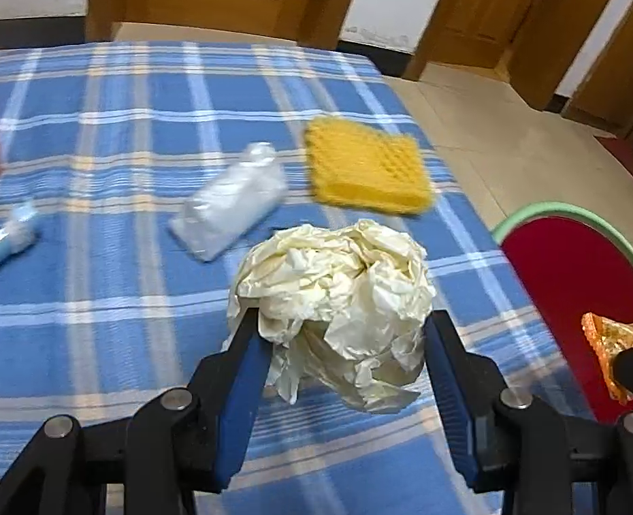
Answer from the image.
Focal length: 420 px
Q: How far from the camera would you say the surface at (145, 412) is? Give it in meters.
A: 0.07 meters.
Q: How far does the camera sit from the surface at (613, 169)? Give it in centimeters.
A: 188 centimeters.
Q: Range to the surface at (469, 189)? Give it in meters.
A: 1.31 meters.
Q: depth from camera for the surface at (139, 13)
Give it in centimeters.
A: 139 centimeters.
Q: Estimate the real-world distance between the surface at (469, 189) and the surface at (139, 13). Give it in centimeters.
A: 146 centimeters.
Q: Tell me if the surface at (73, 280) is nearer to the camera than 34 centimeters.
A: Yes.
